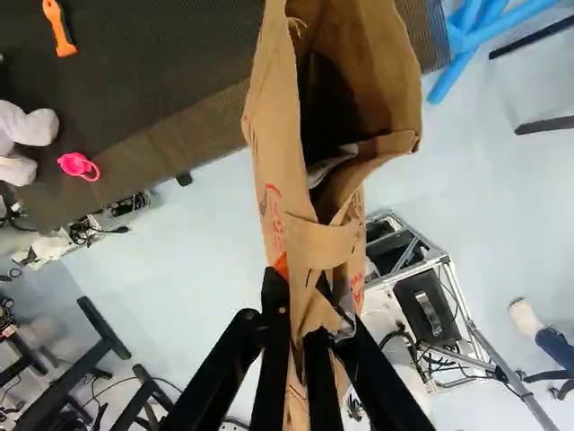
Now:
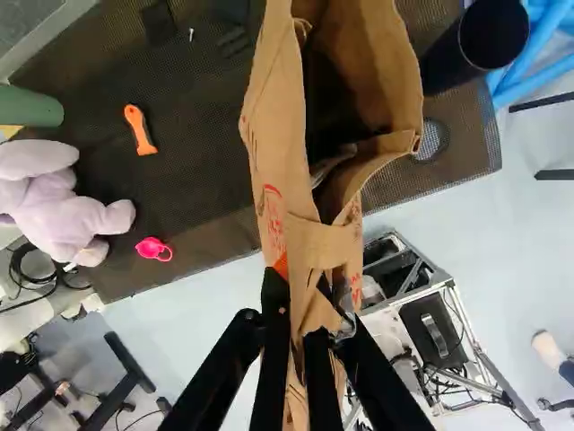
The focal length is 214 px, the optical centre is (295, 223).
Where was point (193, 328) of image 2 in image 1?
[165, 293]
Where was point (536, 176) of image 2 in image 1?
[517, 131]
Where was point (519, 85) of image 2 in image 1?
[497, 22]
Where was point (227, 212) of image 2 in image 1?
[153, 121]
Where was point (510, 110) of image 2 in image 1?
[490, 57]
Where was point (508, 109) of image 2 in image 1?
[488, 54]
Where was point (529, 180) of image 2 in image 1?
[510, 135]
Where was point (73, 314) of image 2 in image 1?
[22, 258]
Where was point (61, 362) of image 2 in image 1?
[37, 329]
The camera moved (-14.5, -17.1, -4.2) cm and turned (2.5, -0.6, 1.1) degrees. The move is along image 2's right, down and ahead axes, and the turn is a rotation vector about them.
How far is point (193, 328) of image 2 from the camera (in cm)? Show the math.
Same point in image 1: (165, 293)
Lens distortion: small
Without the rotation = (165, 293) rotated by (-2.5, 0.6, -1.1) degrees = (168, 306)
Disparity in x = 168 - 193 = -25 px
Pixels from centre = 168 - 295 = -127 px
Depth = (focal length × move right - pixels from centre × move ahead) / disparity = (214 × (-14.5) - (-127) × (-4.2)) / (-25) = (-3103 - 533.4) / (-25) = -3636.4 / (-25) = 145.5 cm
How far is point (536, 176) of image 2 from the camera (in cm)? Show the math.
Same point in image 1: (517, 131)
Lens distortion: too large to triangulate
Depth ≈ 99.9 cm
